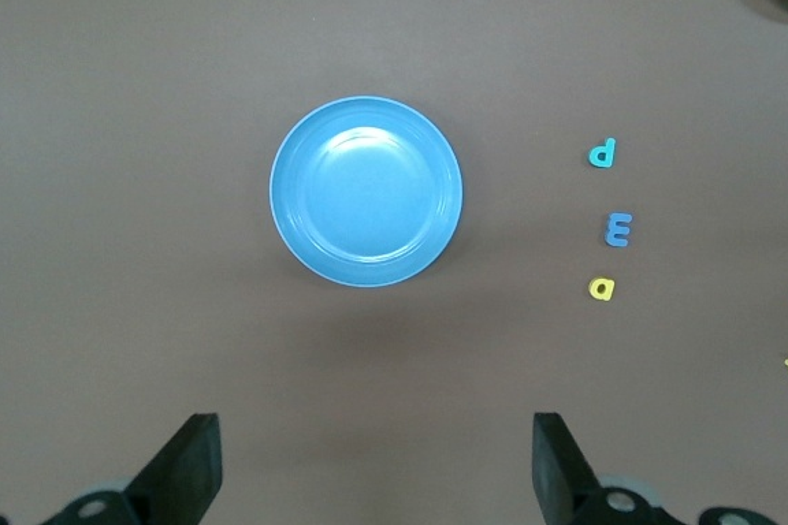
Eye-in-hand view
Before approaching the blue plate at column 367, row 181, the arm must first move 1.5 inches left and 2.9 inches up.
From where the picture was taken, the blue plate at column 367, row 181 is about 22.1 inches away.
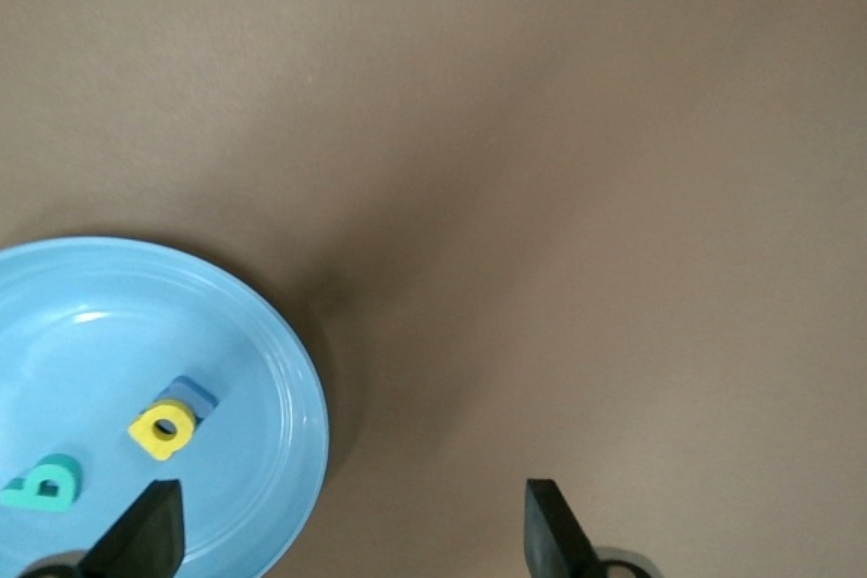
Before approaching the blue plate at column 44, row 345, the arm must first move 5.8 inches left and 0.8 inches up.
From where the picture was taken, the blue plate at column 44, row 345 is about 10.3 inches away.
